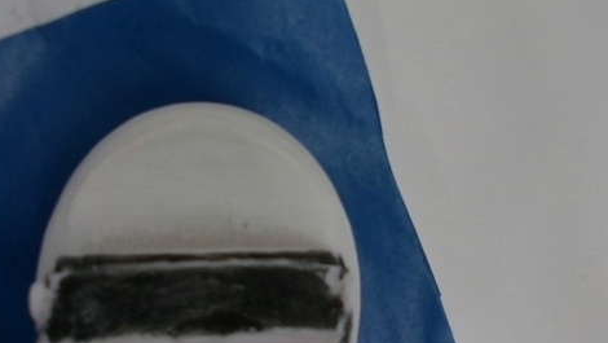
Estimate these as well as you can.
Q: Q: distance between the shoe at (197, 189) and the point at (56, 67)? Measure in cm.
A: 4
Q: Where along the depth axis is the point at (247, 300), counting from the camera? Measure in cm.
A: 10
Q: Which sits further from the lens, the point at (370, 309) or the point at (158, 170)?
A: point at (370, 309)
Q: Between the point at (325, 162) and the shoe at (197, 189), which is further from where the shot was taken?
A: point at (325, 162)
